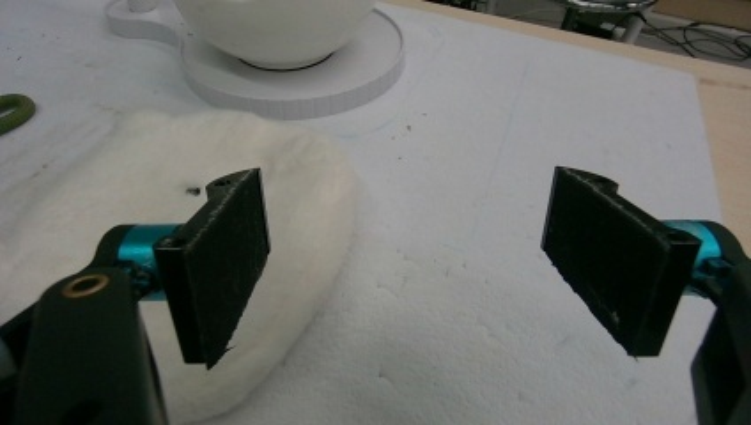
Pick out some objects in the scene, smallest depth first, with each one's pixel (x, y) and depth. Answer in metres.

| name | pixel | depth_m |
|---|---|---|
| white fluffy cloth | [144, 170] | 0.214 |
| white bowl | [266, 34] | 0.220 |
| white round board | [371, 62] | 0.273 |

